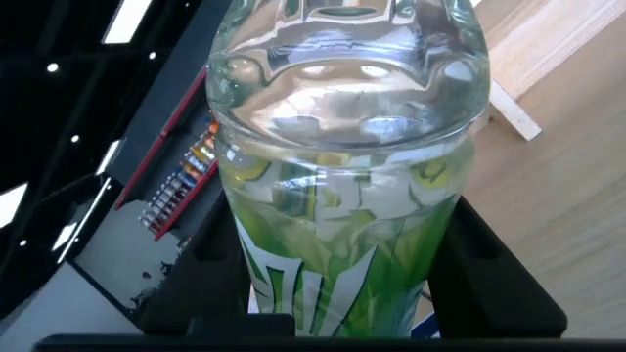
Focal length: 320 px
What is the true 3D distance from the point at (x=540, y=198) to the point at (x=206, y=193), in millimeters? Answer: Approximately 2177mm
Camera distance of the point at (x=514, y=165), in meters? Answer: Approximately 0.398m
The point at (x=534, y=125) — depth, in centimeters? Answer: Approximately 39.5cm
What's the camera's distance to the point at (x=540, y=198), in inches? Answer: Approximately 12.9in
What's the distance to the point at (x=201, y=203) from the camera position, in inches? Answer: Approximately 91.0in
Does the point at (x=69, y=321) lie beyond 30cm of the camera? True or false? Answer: True
